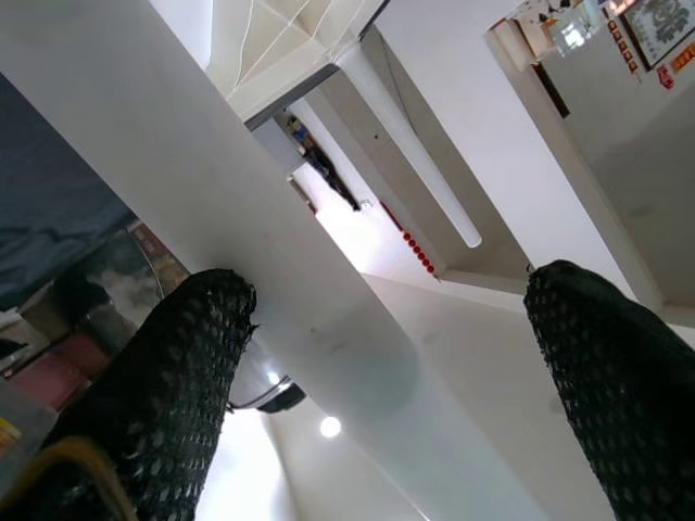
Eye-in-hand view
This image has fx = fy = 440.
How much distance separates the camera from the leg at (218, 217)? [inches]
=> ~3.8 in
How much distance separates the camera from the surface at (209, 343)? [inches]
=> ~2.9 in
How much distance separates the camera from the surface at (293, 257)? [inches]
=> ~3.9 in
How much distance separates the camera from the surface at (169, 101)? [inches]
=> ~3.5 in
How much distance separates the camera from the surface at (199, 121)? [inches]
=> ~3.6 in
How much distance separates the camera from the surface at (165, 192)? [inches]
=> ~3.7 in
